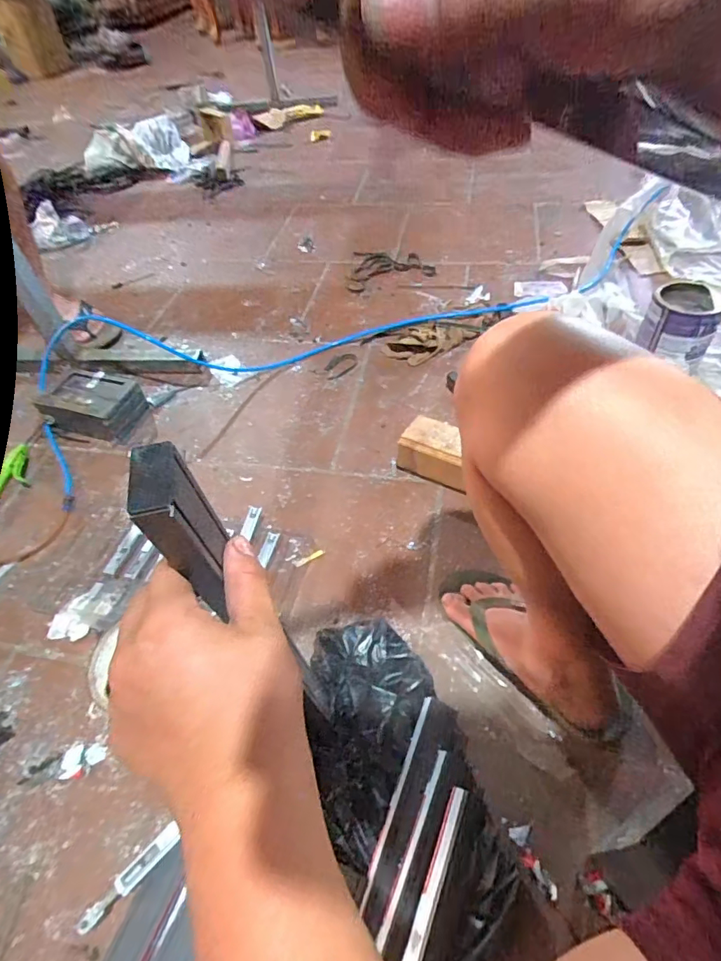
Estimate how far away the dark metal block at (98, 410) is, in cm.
104.6
